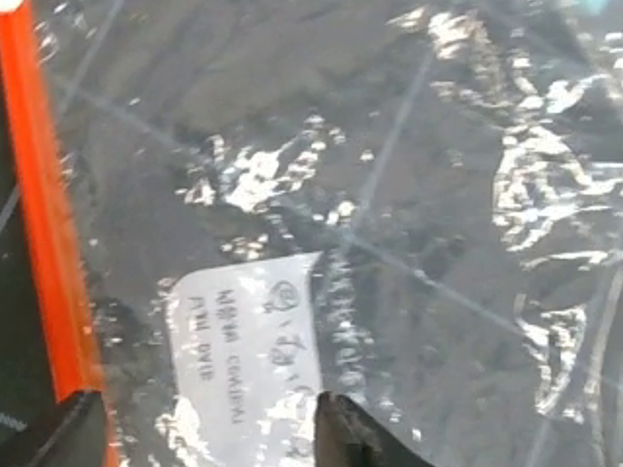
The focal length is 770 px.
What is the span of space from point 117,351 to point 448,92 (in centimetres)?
15.8

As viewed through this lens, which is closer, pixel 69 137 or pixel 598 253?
pixel 69 137

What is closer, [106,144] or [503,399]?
[106,144]

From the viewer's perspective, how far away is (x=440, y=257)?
0.29m

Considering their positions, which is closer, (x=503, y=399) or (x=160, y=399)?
(x=160, y=399)

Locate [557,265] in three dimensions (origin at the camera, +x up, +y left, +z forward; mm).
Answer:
(-13, -95, 310)

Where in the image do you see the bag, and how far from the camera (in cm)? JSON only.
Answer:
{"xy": [433, 187], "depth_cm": 29.5}

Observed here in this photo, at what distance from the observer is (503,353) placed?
296mm

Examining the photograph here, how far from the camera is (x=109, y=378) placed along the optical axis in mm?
243

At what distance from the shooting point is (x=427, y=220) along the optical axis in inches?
11.51

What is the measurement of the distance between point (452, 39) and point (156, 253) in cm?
14.1

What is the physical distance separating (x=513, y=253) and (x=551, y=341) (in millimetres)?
37

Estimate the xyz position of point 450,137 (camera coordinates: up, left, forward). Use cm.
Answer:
(3.5, -5.1, 30.1)

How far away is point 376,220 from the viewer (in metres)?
0.28

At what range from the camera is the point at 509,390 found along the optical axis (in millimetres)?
294

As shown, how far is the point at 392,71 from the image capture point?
296mm

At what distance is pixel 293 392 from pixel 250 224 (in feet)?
0.20

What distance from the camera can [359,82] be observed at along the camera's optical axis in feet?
0.95

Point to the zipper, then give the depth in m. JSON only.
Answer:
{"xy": [47, 226], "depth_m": 0.238}
